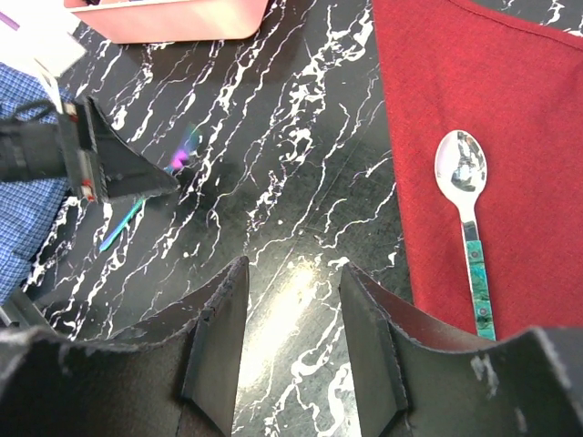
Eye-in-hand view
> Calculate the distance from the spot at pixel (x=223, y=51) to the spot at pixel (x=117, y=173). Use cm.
23.8
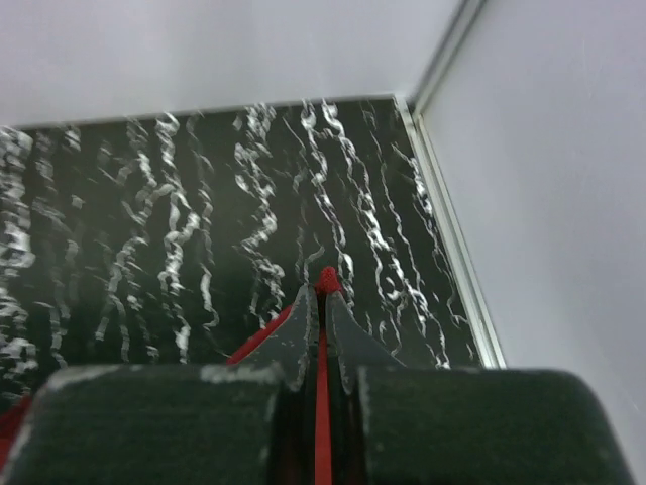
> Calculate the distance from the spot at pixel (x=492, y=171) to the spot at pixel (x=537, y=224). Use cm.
10.4
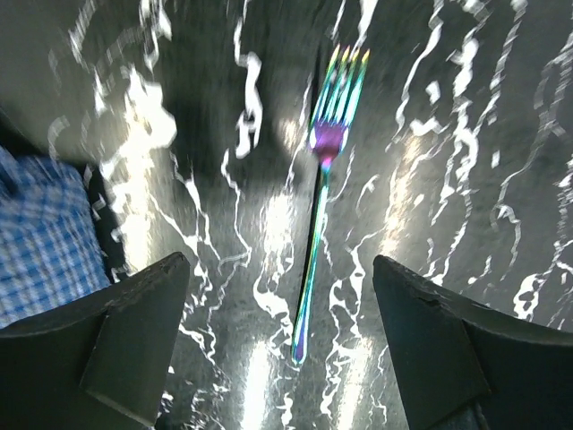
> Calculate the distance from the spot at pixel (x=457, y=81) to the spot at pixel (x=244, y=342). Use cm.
22.1
